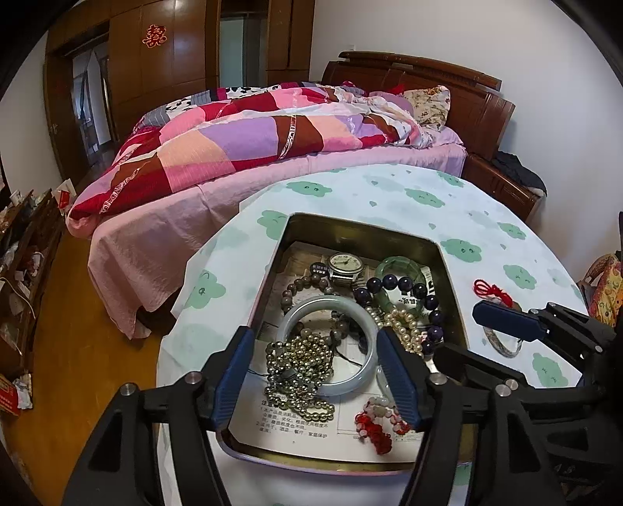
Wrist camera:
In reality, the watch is 3.2 cm wide.
